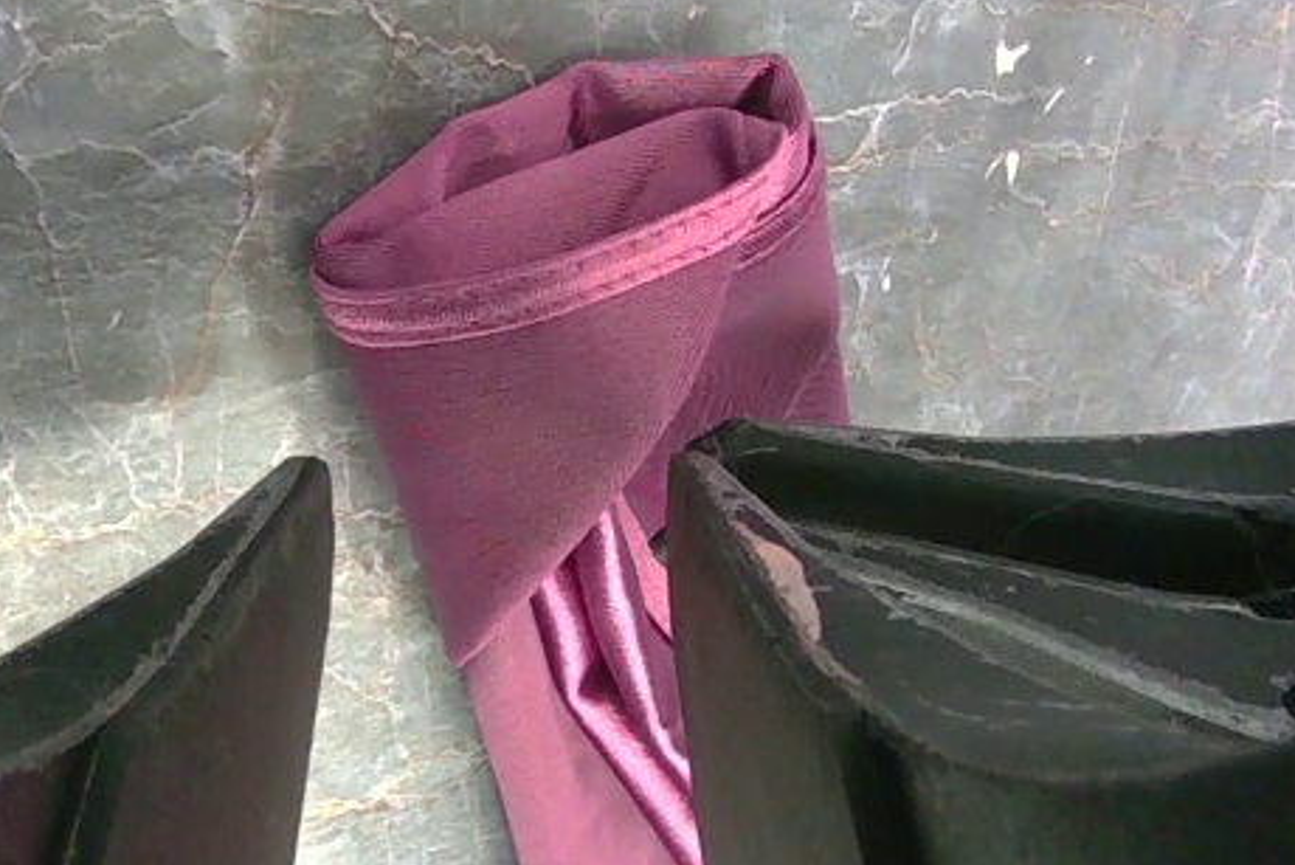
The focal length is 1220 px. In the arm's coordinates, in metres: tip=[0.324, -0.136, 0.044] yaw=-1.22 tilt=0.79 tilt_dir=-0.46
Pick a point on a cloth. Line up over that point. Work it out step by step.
Cloth: at (575, 277)
Where the gripper would land: (446, 452)
Offset right in the picture ~ 0.012 m
Offset up in the picture ~ 0.024 m
Picture right, in the arm's axes = (cos(yaw), sin(yaw)) = (cos(-1.22), sin(-1.22)) = (0.344, -0.939)
Picture up, in the arm's axes = (-sin(yaw), cos(yaw)) = (0.939, 0.344)
Move = offset right * picture right + offset up * picture up = 0.012 * (0.344, -0.939) + 0.024 * (0.939, 0.344) = (0.027, -0.003) m
Goal = tip + move = (0.324, -0.136) + (0.027, -0.003) = (0.351, -0.139) m
Length of the move = sqrt(0.027**2 + (-0.003)**2) = 0.027 m
Lined up already (within 0.02 m)? 0.027 >= 0.02, so no
